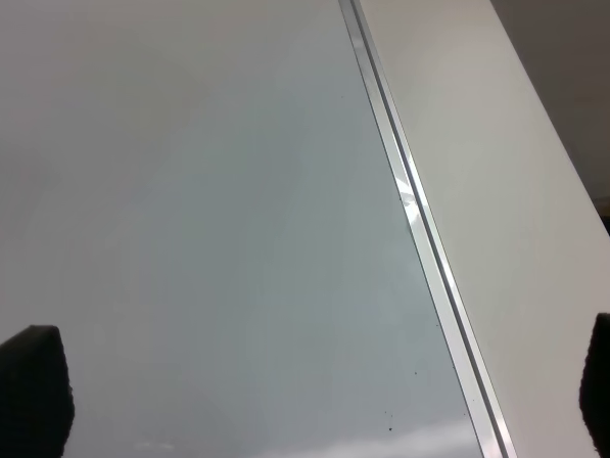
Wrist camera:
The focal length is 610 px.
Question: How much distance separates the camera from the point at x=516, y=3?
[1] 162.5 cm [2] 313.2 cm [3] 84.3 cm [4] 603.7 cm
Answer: 3

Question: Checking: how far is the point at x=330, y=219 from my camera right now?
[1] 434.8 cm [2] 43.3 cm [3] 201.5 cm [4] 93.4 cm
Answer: 2

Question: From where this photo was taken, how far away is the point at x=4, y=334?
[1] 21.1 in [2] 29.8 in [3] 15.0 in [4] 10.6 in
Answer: 3

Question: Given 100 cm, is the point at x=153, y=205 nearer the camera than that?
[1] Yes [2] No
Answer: 1

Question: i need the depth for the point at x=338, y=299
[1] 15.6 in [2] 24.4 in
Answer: 1

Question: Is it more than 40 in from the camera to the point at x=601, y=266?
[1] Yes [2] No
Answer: 2

